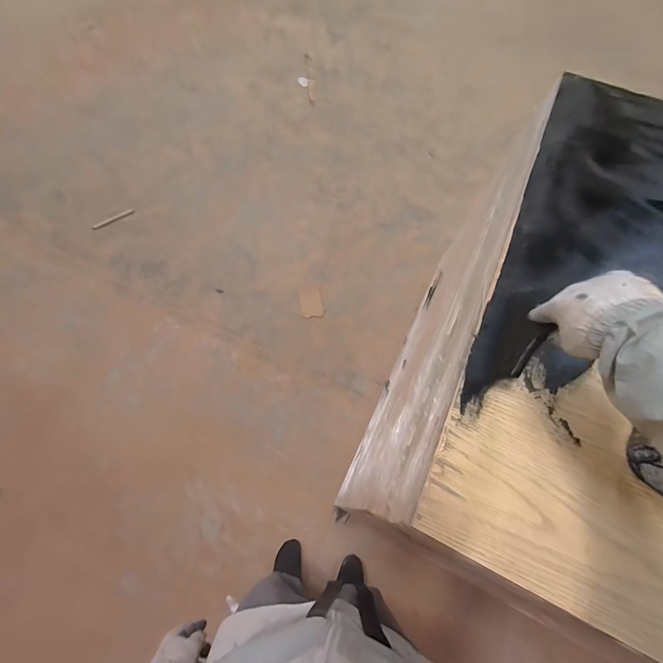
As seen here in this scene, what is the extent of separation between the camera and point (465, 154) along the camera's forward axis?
2.161 meters

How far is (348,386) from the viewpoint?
1483 millimetres

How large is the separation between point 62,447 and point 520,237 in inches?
67.56

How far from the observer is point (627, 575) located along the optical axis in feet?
1.356

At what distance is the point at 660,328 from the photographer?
312 mm

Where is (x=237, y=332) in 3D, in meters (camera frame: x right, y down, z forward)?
(-0.448, 0.006, 1.584)

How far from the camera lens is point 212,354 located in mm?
1556

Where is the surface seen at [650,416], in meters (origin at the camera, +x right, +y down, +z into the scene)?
(0.291, 0.077, 0.302)

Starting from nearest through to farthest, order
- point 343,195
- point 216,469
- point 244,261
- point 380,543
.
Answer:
point 380,543 → point 216,469 → point 244,261 → point 343,195

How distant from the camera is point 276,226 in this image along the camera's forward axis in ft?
5.949

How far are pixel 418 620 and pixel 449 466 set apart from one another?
3.543 feet

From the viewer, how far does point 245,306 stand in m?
1.642

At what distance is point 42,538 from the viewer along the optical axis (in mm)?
1213

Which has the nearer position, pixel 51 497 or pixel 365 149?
pixel 51 497

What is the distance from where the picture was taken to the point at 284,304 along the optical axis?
1646mm

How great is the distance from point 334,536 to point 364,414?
46.7cm

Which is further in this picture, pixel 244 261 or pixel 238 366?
pixel 244 261

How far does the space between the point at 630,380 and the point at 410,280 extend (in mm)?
1413

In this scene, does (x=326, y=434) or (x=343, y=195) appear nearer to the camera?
(x=326, y=434)

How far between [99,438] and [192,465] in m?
0.386

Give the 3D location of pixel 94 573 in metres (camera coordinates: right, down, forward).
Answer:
(-0.872, 0.889, 1.218)

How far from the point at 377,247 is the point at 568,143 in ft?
3.504

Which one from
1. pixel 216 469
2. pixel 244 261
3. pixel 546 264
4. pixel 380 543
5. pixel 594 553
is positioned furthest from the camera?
pixel 244 261
